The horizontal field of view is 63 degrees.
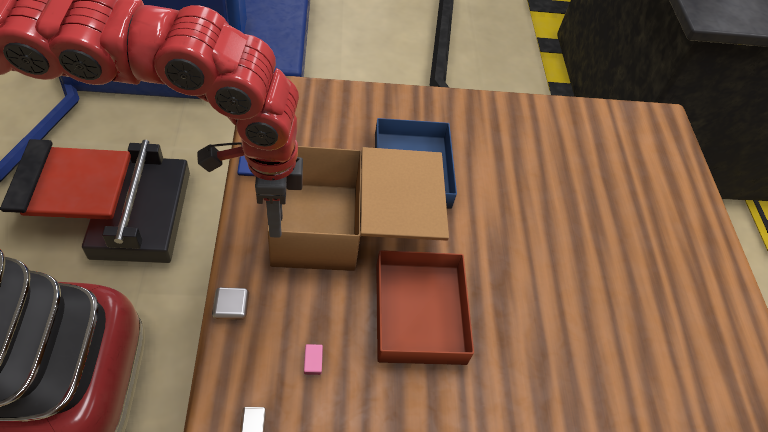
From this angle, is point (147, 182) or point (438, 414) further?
point (147, 182)

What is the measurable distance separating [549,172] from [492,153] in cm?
13.2

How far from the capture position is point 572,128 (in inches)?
57.94

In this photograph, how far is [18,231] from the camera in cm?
200.7

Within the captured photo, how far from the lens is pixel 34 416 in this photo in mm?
1424

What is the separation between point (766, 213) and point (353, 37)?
5.980 feet

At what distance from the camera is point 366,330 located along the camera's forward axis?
1.11 meters

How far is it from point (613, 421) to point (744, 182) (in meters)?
1.66

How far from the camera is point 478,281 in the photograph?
1.20m

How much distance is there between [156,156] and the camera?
6.852 ft

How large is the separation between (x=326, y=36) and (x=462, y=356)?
2.01m

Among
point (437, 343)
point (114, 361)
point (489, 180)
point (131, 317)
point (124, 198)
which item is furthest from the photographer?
point (124, 198)

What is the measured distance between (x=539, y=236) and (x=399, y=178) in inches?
13.09

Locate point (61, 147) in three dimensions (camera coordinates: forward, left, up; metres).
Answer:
(2.224, 1.151, 0.245)

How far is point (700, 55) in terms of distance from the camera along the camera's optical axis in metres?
1.84

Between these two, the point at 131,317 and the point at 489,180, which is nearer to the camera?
the point at 489,180

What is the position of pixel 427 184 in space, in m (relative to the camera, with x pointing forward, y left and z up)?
(1.154, -0.081, 0.058)

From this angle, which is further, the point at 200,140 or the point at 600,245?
the point at 200,140

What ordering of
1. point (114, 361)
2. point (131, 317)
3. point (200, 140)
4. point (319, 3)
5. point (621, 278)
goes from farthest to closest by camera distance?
point (319, 3) → point (200, 140) → point (131, 317) → point (114, 361) → point (621, 278)

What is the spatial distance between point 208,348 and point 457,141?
70.0cm

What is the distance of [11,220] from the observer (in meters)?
2.03

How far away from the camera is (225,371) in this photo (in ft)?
3.40

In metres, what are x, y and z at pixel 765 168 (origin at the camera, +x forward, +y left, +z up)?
(2.269, -1.390, 0.173)
